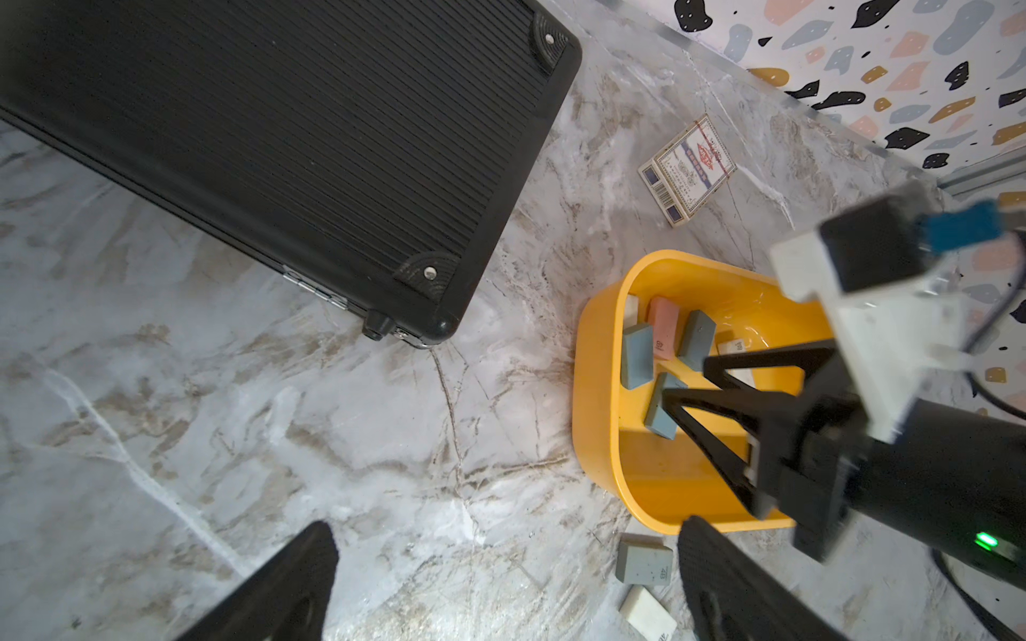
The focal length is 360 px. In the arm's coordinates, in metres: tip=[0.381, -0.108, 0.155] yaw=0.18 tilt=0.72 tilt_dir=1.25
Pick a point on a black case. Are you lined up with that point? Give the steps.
Black case: at (277, 139)
Going straight down, the gripper lands at: (418, 453)
Offset right in the picture ≈ -0.076 m
Offset up in the picture ≈ 0.140 m
Picture right, in the arm's axes = (cos(yaw), sin(yaw)) = (cos(0.18), sin(0.18)) = (0.984, 0.179)
Picture up, in the arm's axes = (-sin(yaw), cos(yaw)) = (-0.179, 0.984)
Move = offset right · picture right + offset up · picture up = -0.076 · (0.984, 0.179) + 0.140 · (-0.179, 0.984) = (-0.100, 0.124) m
New position = tip + move = (0.381, -0.108) + (-0.100, 0.124) = (0.281, 0.016) m
Distance to move = √((-0.100)² + 0.124²) = 0.159 m
Lined up (within 0.02 m)? 0.159 ≥ 0.02, so no
